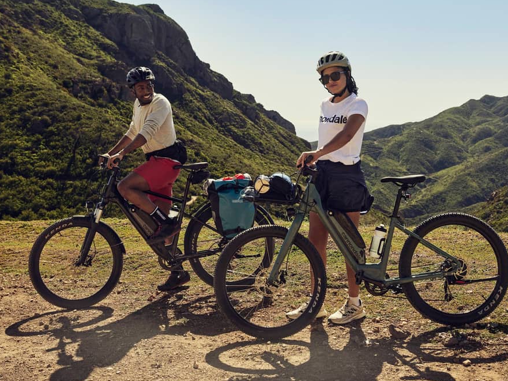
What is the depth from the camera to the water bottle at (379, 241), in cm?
451.6
